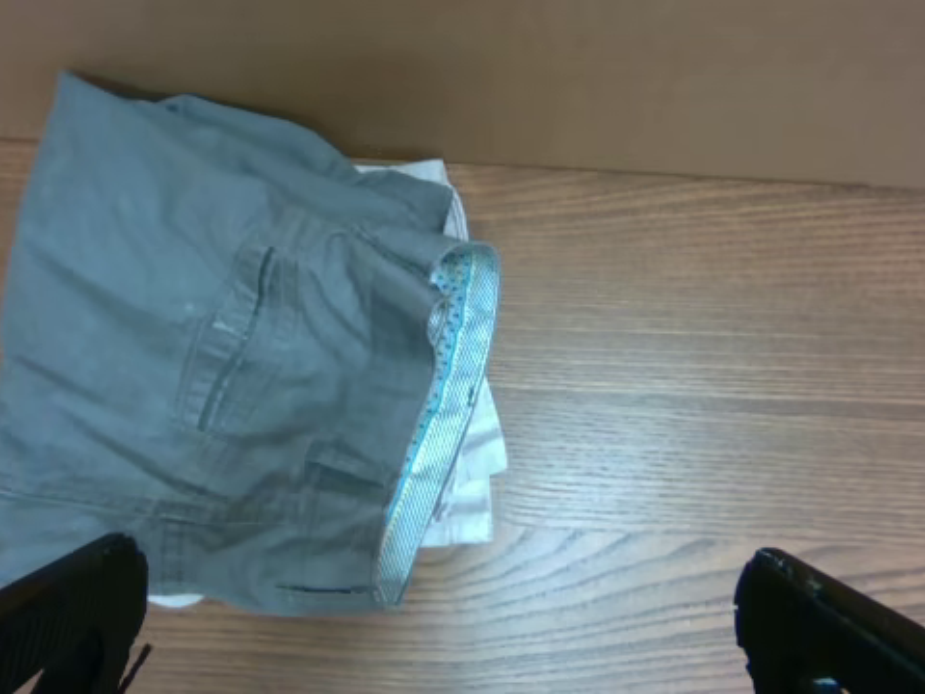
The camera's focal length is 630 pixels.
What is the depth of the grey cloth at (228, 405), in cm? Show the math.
True size ~ 25.8 cm
Edges: (190, 591), (286, 123)
Size in pixels = sqrt((286 - 190)**2 + (591 - 123)**2) = 478 px
Depth = focal length * true size / size in pixels = 630 * 25.8 / 478 = 34.0 cm
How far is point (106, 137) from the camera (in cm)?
34.1
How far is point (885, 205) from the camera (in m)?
0.457
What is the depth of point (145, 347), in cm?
33.2
